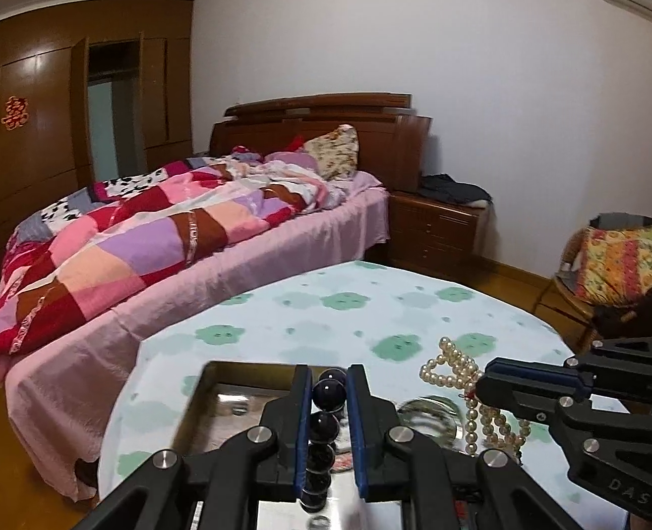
Operator: Quick one: depth of the point at (440, 40), in m?
Robot: 1.49m
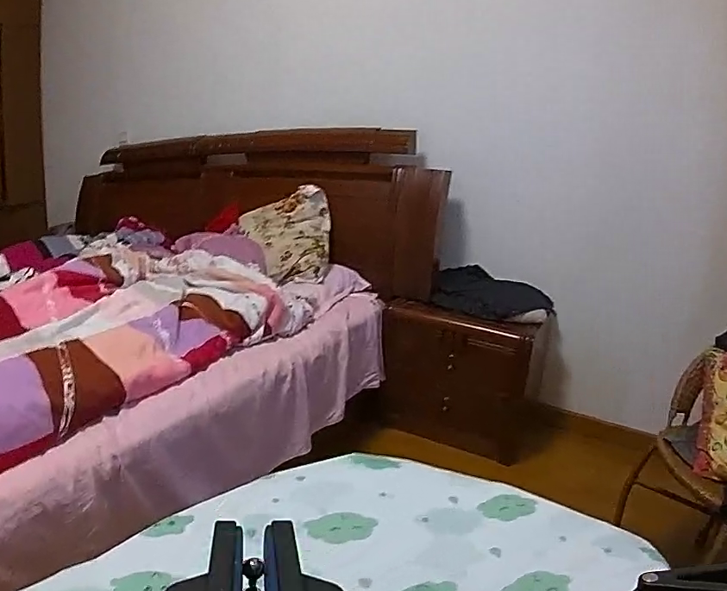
Operator: Quick one: depth of the point at (510, 340), in m?
Robot: 1.64m
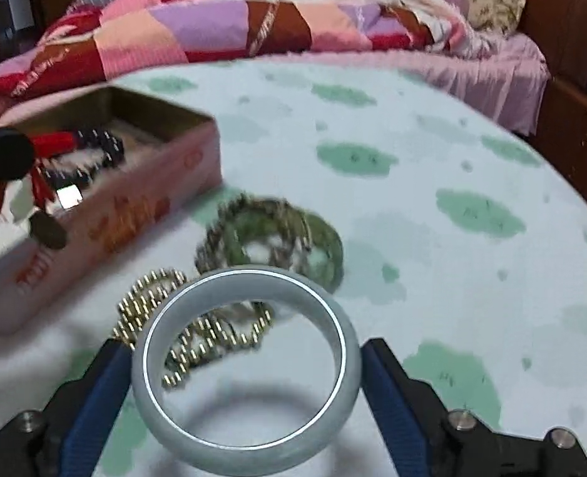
Operator: Quick one: depth of the point at (295, 444), in m?
Robot: 0.09m
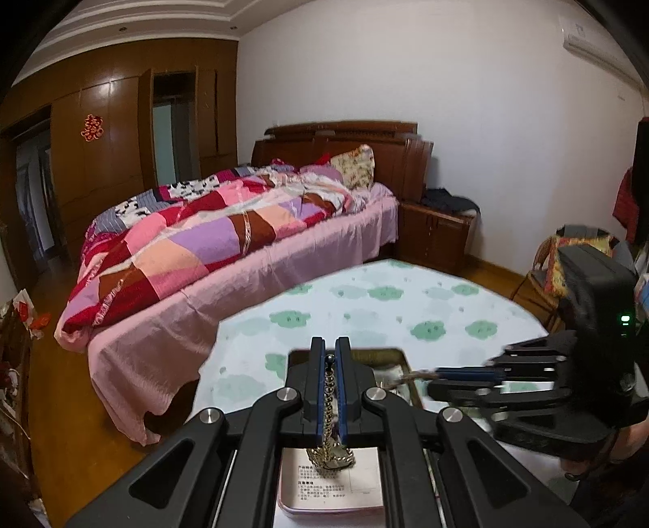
Operator: Quick one: depth of the point at (281, 125), in m?
Robot: 2.48m
